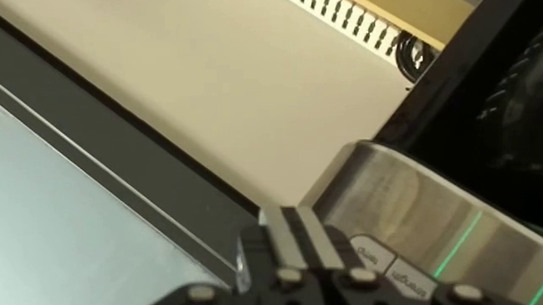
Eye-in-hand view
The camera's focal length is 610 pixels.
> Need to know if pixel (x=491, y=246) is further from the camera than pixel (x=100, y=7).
Nope
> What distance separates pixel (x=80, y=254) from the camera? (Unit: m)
0.615 m
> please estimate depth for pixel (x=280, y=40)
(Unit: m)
0.602 m
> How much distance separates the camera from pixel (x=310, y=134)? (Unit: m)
0.578 m
